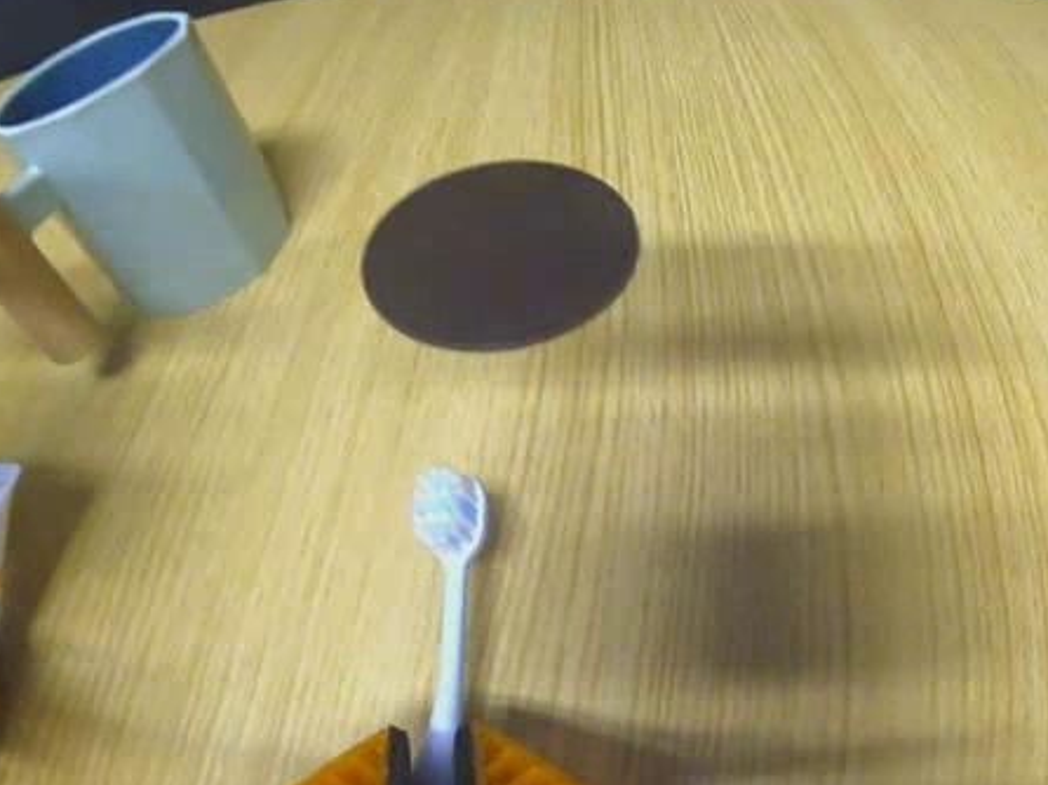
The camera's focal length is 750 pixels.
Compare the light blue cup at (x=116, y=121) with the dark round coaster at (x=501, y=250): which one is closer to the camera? light blue cup
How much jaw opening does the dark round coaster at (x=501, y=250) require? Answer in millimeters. 91
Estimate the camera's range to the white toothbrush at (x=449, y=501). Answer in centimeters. 18.5
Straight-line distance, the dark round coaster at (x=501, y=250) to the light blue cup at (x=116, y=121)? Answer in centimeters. 12.9
